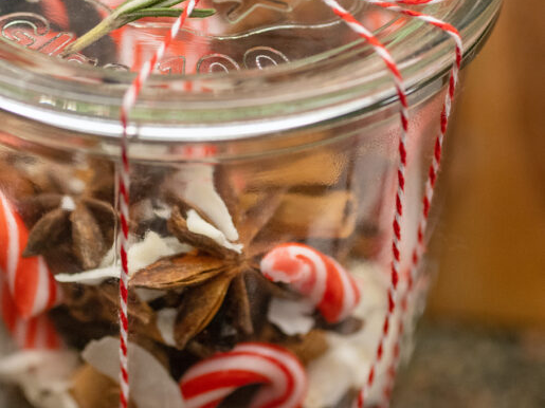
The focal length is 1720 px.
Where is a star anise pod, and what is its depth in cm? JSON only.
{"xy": [212, 269], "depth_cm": 28.0}
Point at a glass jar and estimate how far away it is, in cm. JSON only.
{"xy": [197, 205], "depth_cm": 27.9}
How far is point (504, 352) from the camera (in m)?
0.41
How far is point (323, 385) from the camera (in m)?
0.30
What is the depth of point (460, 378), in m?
0.40
